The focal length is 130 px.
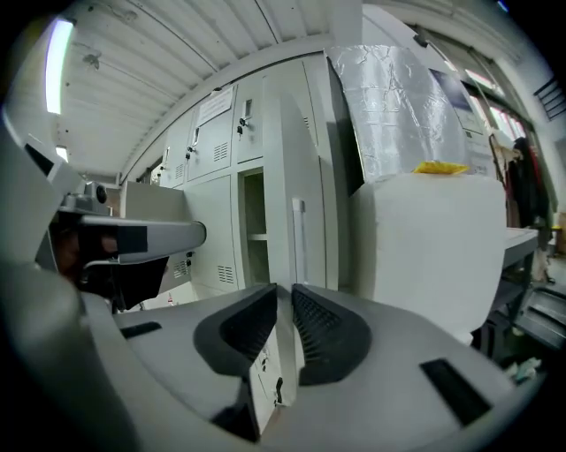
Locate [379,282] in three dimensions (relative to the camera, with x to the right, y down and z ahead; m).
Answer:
(0.204, 0.131, 0.240)

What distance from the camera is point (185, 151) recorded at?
51.1 centimetres

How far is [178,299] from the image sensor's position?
0.58 meters

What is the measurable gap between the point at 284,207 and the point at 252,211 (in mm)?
397

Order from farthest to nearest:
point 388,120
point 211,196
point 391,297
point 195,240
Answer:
point 211,196, point 388,120, point 391,297, point 195,240

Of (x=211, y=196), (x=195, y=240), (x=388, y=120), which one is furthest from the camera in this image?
(x=211, y=196)

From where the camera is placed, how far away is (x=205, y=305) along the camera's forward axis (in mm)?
65

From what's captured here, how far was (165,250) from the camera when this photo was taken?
8.1 cm

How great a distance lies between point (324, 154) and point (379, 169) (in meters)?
0.15

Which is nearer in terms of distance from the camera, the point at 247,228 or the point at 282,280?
the point at 282,280

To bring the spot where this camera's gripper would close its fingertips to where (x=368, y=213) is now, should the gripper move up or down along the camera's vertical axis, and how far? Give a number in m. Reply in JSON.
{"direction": "up", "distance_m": 0.073}

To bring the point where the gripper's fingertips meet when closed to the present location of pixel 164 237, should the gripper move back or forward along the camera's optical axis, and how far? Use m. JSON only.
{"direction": "back", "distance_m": 0.025}

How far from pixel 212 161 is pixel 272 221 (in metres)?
0.49

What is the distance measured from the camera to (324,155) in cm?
32.2

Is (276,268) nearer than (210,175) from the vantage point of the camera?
Yes

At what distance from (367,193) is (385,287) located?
216 millimetres

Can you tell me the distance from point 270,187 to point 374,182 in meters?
0.25

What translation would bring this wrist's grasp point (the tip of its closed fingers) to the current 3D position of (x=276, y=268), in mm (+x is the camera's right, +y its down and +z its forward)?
(-1, -13, 3)

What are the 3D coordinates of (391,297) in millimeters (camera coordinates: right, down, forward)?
(238, 172, 230)

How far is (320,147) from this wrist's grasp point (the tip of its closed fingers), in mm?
346

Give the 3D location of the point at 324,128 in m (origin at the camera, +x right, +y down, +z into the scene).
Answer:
(0.106, -0.259, 0.318)

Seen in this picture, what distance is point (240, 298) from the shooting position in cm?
7.8

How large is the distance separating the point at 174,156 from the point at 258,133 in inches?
20.91

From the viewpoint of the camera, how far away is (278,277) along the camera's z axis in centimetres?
10.8

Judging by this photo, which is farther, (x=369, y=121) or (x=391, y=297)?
(x=369, y=121)

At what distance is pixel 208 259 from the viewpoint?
1.525 feet

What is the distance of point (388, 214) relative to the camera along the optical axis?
0.23 meters
